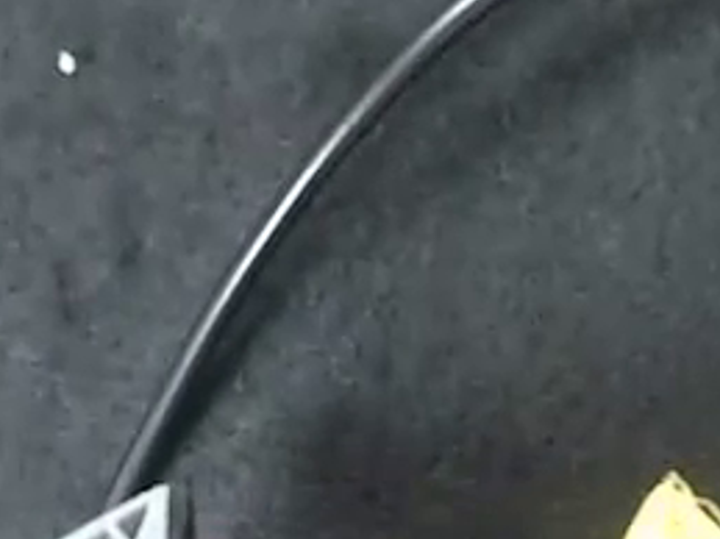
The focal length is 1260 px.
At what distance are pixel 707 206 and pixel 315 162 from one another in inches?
1.56

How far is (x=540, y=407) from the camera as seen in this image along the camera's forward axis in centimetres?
13.1

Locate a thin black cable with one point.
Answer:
(321, 162)

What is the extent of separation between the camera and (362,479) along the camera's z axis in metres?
0.134

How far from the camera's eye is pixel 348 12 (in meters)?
0.133

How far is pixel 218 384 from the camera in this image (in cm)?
13.6

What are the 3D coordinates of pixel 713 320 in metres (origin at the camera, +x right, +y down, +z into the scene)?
(0.035, 0.005, 0.129)

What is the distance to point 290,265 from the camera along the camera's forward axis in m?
0.134

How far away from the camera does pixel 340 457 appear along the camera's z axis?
13.4 centimetres

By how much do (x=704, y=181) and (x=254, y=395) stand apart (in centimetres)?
5.1

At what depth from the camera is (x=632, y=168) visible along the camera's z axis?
0.426 ft

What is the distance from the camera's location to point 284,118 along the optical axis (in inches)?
5.26

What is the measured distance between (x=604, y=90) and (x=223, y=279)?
4.3 centimetres

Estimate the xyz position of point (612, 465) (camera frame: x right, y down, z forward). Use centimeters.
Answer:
(2.6, 2.0, 13.1)
